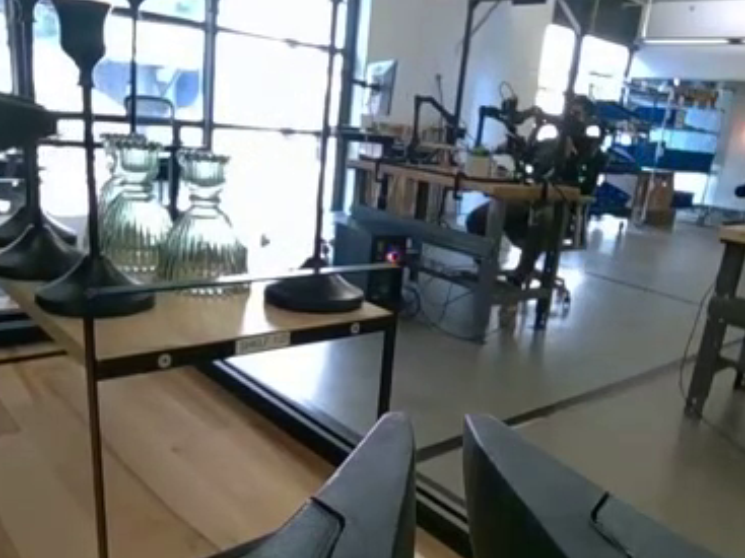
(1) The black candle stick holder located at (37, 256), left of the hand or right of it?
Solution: left
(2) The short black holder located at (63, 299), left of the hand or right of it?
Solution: left
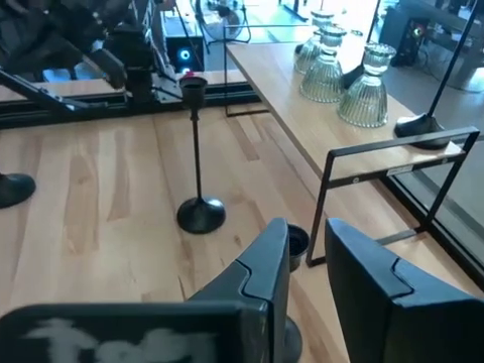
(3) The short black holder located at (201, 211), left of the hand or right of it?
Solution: left
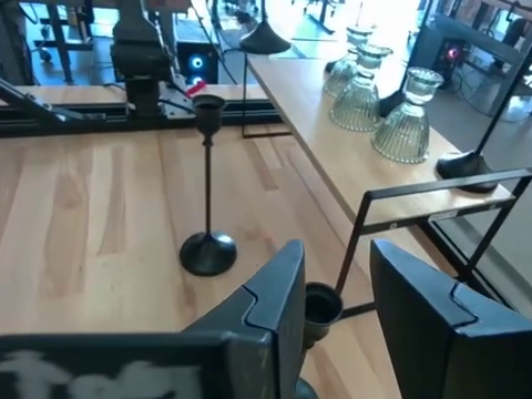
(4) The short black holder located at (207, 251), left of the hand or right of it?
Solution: left
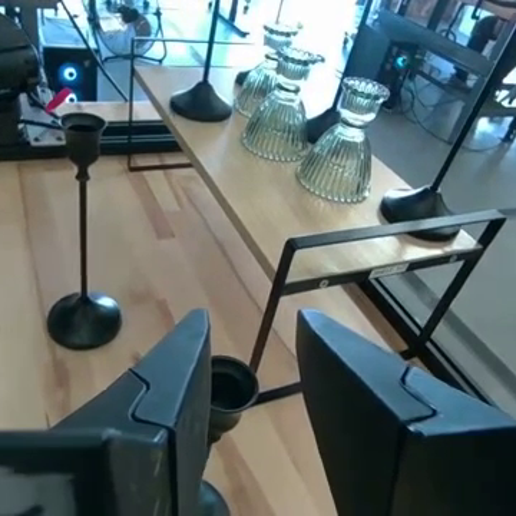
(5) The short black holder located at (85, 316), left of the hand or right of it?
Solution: left
